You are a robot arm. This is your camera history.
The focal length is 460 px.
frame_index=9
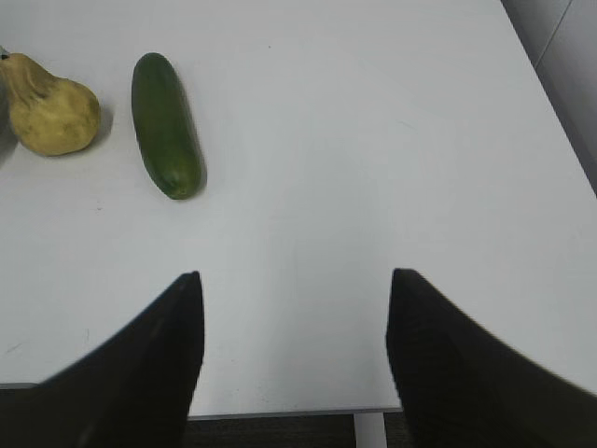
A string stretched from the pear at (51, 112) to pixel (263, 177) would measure 182 millimeters.
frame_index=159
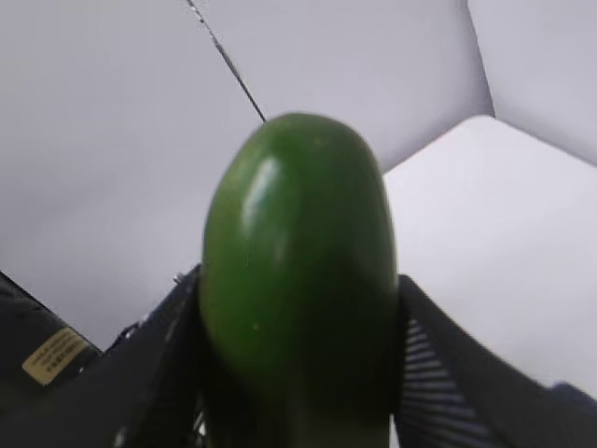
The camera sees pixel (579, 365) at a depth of 396 millimeters.
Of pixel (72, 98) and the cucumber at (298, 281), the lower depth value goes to the cucumber at (298, 281).
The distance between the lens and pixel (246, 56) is 600 millimeters.
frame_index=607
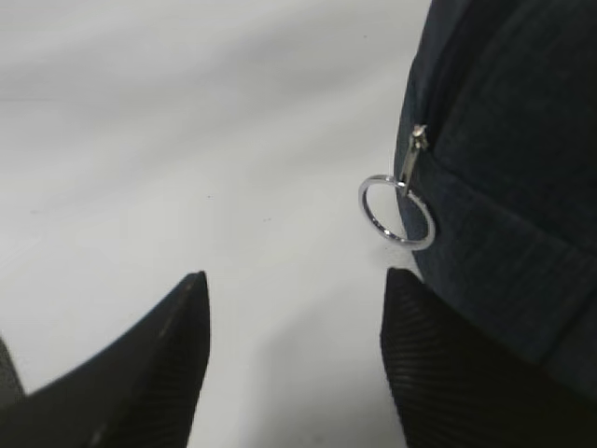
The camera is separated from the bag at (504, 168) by 109 millimeters.
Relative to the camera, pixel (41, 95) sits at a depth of 317 millimeters.
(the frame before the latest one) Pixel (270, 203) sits 85 millimeters from the camera.
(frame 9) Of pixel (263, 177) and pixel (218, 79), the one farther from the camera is pixel (218, 79).
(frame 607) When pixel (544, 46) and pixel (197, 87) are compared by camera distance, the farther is pixel (197, 87).
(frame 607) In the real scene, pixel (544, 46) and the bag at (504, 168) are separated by 29 millimeters, point to point.
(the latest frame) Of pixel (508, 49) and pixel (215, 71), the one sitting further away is pixel (215, 71).
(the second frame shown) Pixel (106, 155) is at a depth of 623 millimeters.
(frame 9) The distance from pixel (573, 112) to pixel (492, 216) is 239 millimeters.
